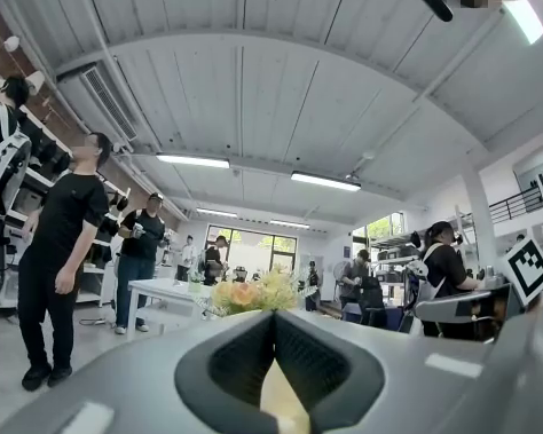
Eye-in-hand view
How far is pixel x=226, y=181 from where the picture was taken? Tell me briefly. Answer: Pixel x=226, y=181 has a depth from the camera of 13.1 ft.
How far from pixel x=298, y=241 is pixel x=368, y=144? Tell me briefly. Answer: A straight line from pixel x=368, y=144 to pixel x=298, y=241 would be 11.4 ft long.
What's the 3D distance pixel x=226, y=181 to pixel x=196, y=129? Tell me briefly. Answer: Straight-line distance, pixel x=226, y=181 to pixel x=196, y=129: 5.3 ft.
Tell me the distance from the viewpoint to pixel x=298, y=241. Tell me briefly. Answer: Relative to the camera, pixel x=298, y=241 sits at a depth of 17.1 ft.
